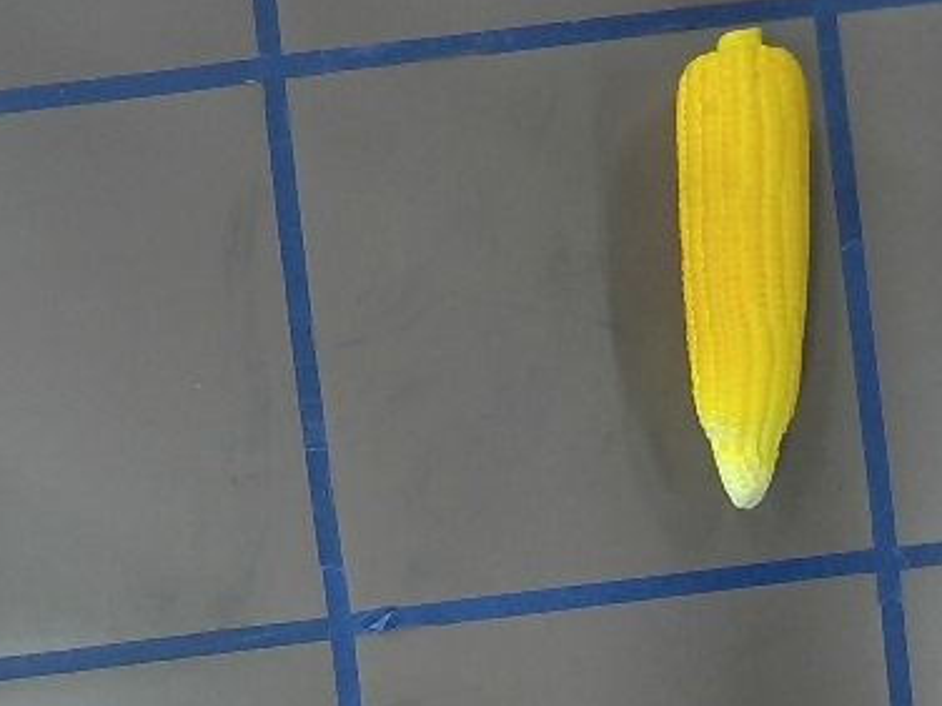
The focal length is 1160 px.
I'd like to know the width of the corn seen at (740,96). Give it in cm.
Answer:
Something like 4.7cm.
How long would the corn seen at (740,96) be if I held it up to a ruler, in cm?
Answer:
Somewhere around 18.7cm.
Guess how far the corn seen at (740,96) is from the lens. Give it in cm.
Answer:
Roughly 44.7cm.
